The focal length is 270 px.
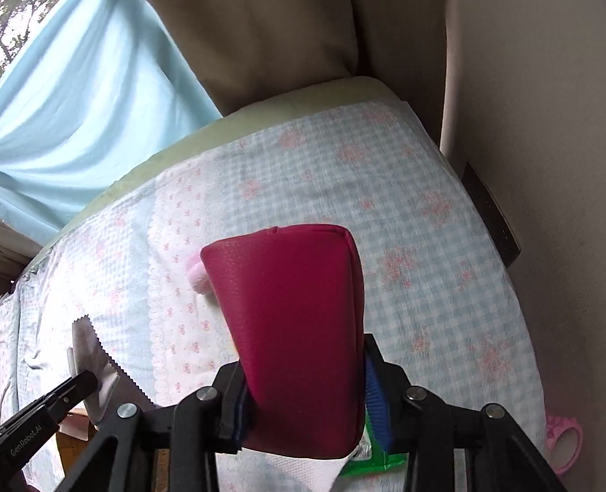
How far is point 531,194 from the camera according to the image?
35.6 cm

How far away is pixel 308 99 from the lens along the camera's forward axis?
530 mm

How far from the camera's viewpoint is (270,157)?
475 mm

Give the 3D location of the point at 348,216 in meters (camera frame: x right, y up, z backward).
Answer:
(0.063, 0.042, -0.380)

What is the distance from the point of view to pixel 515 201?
1.358 feet

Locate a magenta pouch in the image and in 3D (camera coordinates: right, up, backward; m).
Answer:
(295, 325), at (-0.003, -0.027, -0.089)

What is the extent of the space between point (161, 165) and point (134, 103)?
0.347 meters

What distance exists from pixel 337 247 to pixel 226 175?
1.450 ft

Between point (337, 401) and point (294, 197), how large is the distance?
36.2cm

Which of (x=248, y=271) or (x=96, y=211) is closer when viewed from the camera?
(x=248, y=271)

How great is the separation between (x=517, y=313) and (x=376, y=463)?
0.239m

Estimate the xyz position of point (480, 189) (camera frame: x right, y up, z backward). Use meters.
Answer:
(0.420, 0.146, -0.542)

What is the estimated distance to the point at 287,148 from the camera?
471 millimetres

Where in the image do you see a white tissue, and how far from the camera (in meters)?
(326, 476), 0.240 meters

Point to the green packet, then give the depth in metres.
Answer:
(371,458), 0.216 metres

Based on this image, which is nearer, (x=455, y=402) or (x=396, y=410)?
(x=396, y=410)

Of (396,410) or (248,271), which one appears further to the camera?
(248,271)

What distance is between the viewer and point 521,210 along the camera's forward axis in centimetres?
40.4

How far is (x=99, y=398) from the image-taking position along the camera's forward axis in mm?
150

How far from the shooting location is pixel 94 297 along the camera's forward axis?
0.489 meters
